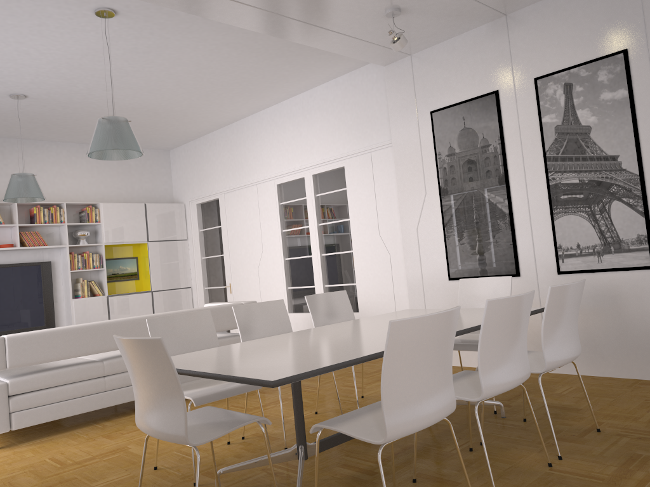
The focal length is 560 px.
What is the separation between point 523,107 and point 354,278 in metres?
2.94

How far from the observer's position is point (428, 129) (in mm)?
5932

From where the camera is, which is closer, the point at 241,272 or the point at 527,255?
the point at 527,255

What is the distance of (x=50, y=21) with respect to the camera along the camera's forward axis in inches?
193

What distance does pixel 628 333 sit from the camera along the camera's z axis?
4.58 metres

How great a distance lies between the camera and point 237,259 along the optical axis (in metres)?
8.78

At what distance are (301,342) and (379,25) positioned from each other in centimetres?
327

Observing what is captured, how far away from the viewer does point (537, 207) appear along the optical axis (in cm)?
511

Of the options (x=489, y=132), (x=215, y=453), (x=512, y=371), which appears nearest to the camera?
(x=512, y=371)

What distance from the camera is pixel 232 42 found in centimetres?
571

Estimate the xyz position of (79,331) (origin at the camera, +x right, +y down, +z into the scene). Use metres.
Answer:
(-2.07, 0.85, 4.74)

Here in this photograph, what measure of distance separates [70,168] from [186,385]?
21.3 ft

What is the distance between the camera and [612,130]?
4604mm

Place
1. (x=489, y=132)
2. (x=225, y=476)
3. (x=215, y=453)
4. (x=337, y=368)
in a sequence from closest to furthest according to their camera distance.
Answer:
(x=337, y=368) < (x=225, y=476) < (x=215, y=453) < (x=489, y=132)

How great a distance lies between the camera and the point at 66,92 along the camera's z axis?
264 inches

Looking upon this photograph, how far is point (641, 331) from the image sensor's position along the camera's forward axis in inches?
178

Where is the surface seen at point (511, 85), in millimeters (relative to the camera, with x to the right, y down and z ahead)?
(1739, -1368, 5252)

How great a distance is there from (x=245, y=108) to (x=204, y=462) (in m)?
5.55

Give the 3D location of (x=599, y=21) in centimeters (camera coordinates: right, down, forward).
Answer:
(228, -174, 467)

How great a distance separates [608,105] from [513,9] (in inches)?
50.5

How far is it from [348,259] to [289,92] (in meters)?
2.38

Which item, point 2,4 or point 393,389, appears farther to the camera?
point 2,4

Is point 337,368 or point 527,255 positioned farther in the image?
point 527,255
